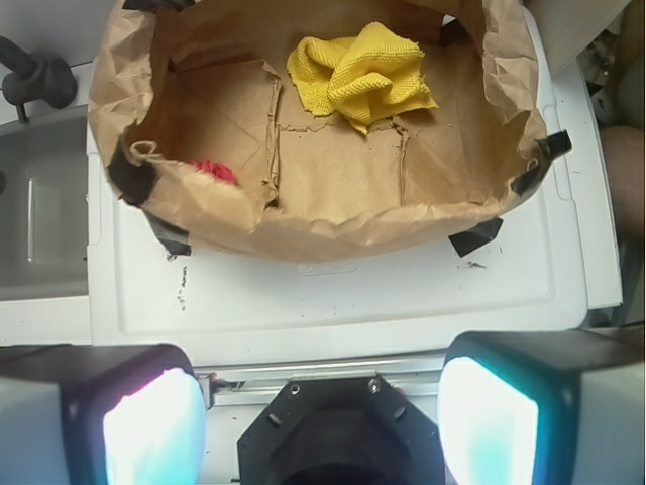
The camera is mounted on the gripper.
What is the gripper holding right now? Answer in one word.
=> Nothing
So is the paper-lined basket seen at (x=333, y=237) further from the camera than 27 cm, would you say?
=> Nope.
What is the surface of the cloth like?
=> Textured, with a woven look
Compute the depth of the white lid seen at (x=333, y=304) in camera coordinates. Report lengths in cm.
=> About 26.8 cm.
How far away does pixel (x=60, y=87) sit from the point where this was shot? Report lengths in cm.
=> About 29.4 cm.
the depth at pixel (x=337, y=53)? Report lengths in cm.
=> About 25.7 cm.
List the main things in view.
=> Brown paper container, yellow cloth, small red item, black tape, white surface, grey sink, gripper
